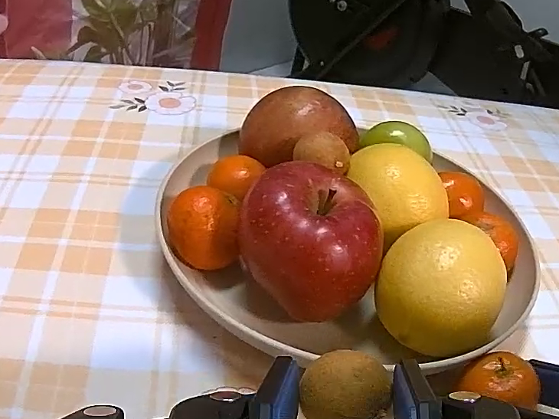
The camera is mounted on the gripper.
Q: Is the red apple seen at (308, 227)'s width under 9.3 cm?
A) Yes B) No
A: A
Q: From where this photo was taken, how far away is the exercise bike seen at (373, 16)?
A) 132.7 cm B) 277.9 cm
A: A
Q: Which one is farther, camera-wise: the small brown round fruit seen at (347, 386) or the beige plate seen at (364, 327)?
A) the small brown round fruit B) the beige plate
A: B
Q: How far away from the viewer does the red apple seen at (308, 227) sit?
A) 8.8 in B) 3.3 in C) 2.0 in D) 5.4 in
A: A
